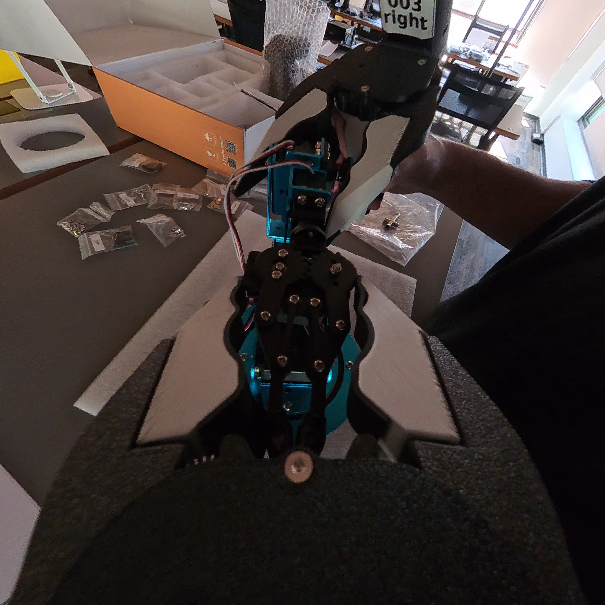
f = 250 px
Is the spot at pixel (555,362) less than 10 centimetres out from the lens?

no

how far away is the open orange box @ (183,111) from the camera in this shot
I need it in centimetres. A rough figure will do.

approximately 38 centimetres

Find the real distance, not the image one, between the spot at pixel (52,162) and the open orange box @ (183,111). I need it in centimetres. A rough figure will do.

approximately 21 centimetres

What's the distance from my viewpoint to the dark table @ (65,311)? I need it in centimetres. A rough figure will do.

approximately 27 centimetres

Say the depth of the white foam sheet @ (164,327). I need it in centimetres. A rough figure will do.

approximately 28 centimetres

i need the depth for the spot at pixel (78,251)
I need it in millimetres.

approximately 314 millimetres

